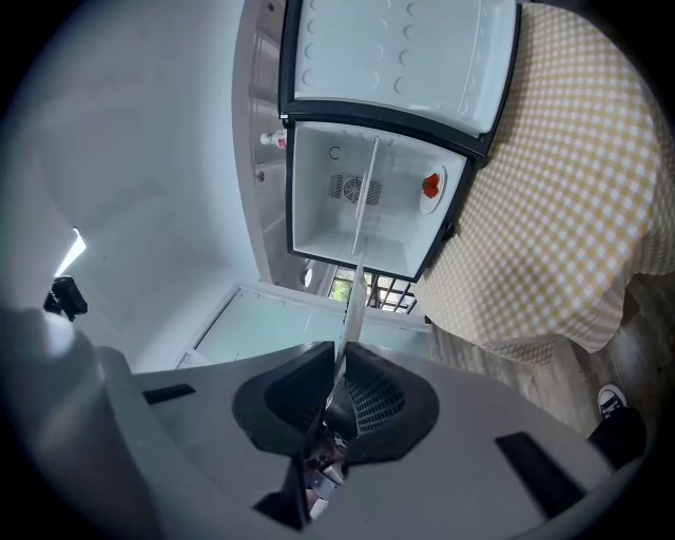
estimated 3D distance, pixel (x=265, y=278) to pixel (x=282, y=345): 100 cm
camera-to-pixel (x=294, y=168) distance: 38 cm
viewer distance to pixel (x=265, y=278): 207 cm
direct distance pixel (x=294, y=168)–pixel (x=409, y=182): 40 cm
